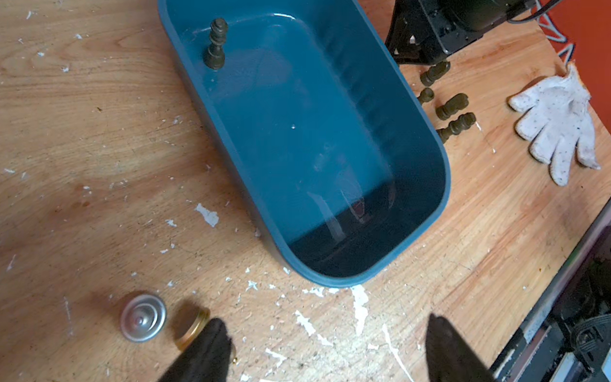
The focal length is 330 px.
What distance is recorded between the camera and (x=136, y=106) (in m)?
0.25

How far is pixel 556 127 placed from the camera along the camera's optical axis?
446mm

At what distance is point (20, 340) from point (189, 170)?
0.13 m

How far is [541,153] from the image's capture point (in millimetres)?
416

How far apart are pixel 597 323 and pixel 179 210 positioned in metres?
0.44

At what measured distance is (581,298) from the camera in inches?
14.66

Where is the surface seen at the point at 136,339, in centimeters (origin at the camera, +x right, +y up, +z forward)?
(-10.0, -8.1, 21.2)

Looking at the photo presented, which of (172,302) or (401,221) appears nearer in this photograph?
(172,302)

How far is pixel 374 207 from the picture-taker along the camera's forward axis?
301 mm

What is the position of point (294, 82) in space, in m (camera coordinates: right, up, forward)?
(-0.010, 0.098, 0.303)

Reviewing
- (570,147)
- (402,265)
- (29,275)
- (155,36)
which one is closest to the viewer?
(29,275)

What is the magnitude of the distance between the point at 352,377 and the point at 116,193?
0.21m

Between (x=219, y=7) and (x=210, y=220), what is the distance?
0.17 meters

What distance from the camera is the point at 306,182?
0.927 feet

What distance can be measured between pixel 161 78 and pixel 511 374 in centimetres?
40.1

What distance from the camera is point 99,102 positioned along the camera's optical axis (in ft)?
0.79

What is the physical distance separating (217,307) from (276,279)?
4.5cm

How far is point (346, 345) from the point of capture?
26.5 cm

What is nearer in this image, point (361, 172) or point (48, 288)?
point (48, 288)

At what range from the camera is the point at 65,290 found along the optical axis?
0.21 m

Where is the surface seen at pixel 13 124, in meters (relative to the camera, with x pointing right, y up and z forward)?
(-0.189, 0.042, 0.218)

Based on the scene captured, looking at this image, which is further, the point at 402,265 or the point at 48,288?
the point at 402,265

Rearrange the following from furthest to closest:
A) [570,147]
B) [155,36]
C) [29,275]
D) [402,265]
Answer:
1. [570,147]
2. [402,265]
3. [155,36]
4. [29,275]
